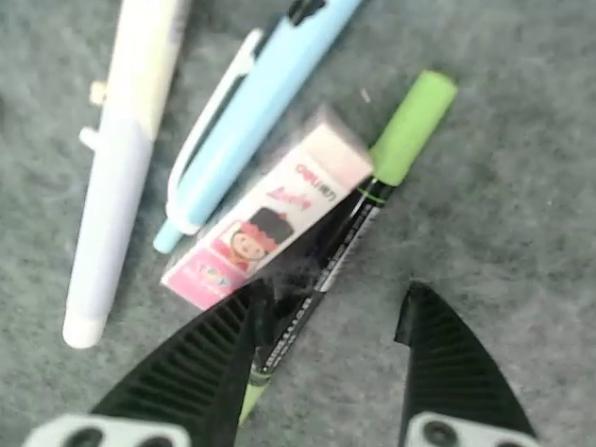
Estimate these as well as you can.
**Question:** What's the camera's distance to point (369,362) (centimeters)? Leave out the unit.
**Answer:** 14.3

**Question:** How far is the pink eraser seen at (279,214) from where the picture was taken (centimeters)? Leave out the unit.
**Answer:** 10.4

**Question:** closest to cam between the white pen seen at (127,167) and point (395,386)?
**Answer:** white pen seen at (127,167)

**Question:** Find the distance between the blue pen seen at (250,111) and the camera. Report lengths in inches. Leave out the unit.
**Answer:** 3.8

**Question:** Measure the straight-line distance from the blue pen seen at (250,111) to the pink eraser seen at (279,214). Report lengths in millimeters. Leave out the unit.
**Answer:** 25

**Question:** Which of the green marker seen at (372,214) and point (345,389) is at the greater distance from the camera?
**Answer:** point (345,389)

